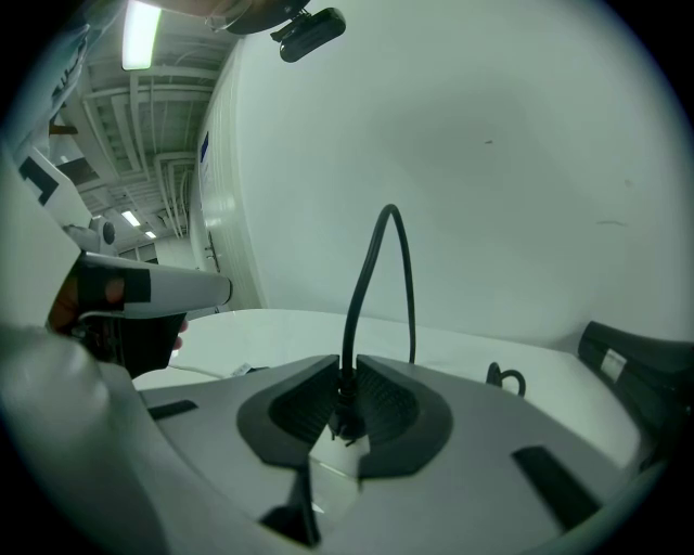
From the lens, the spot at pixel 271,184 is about 13.7 inches away.
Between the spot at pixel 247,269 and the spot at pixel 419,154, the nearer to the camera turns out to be the spot at pixel 419,154.
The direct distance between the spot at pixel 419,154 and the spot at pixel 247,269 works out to 25.9 inches.
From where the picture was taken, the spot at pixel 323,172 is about 9.9 inches away.
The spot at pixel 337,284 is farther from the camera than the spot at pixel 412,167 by 5.4 inches.
